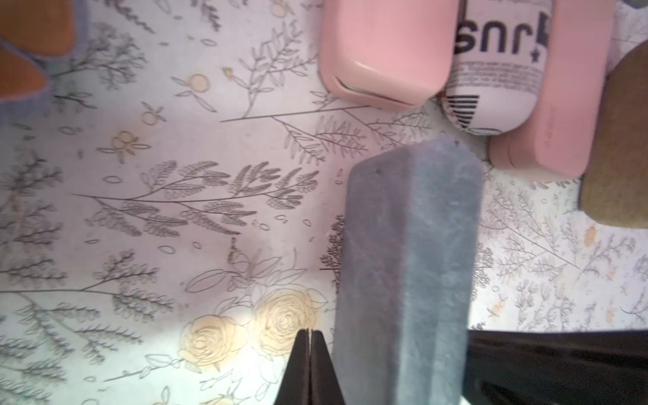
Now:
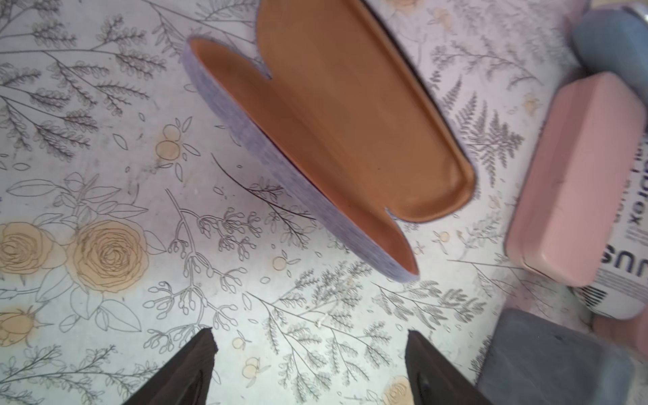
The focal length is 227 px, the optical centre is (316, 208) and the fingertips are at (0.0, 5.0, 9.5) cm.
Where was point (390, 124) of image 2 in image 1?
out of view
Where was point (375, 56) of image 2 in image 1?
out of view
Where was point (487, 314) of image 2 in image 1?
[326, 187]
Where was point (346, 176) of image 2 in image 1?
out of view
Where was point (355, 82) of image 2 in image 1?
out of view
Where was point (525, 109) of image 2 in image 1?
out of view
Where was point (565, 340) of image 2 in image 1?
[382, 170]
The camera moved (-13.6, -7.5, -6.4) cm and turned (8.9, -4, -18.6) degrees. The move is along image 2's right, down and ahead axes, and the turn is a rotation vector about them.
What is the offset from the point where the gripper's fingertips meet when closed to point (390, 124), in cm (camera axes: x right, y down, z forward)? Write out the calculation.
Same point in image 1: out of view, so can't triangulate
Depth by eye ≈ 13.6 cm
Right of the camera ≈ 4.4 cm
Down from the camera ≈ -4.8 cm
From the fingertips = (right, down, depth) − fingertips = (4.4, -4.8, 13.6) − (0.0, 5.0, 9.5) = (4.4, -9.8, 4.1) cm
If I closed now, would that point be between the fingertips? no
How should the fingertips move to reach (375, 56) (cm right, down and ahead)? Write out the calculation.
Same point in image 1: out of view, so can't triangulate
Depth by eye ≈ 12.5 cm
Right of the camera ≈ 3.2 cm
Down from the camera ≈ -7.9 cm
From the fingertips = (right, down, depth) − fingertips = (3.2, -7.9, 12.5) − (0.0, 5.0, 9.5) = (3.2, -12.9, 3.0) cm
If I closed now, would that point be between the fingertips? no
